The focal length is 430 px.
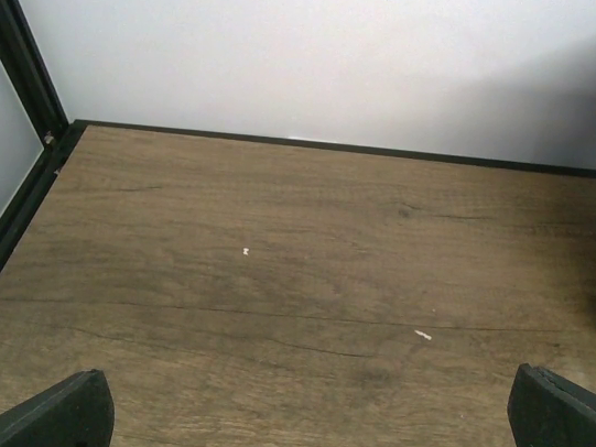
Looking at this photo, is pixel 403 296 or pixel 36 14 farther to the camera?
pixel 36 14

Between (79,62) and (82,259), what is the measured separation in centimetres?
24.3

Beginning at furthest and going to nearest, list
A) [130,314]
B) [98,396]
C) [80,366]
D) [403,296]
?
[403,296], [130,314], [80,366], [98,396]

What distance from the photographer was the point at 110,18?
460mm

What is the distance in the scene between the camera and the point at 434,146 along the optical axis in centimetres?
55.5

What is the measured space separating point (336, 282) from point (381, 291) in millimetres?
43

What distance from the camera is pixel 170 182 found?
0.48m

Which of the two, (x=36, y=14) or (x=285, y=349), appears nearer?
(x=285, y=349)

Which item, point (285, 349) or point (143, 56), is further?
point (143, 56)

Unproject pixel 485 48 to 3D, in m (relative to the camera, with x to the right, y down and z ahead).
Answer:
(0.198, -0.184, 0.454)

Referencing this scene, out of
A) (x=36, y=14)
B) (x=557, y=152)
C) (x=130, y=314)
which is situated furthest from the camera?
(x=557, y=152)

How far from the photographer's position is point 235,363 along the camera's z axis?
0.35 meters

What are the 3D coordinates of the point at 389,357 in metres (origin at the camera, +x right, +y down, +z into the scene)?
(0.078, 0.114, 0.361)

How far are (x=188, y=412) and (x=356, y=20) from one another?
395 mm

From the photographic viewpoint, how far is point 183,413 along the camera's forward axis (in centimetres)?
32.2

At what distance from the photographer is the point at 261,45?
47.0cm

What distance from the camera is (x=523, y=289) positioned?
1.365 ft

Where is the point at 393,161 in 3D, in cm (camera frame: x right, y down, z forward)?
(11.7, -7.5, 52.5)

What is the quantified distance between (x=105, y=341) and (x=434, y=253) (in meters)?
0.32

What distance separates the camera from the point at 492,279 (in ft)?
1.38

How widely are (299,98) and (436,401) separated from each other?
358mm

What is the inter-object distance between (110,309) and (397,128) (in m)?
0.38

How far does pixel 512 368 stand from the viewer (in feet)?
1.19
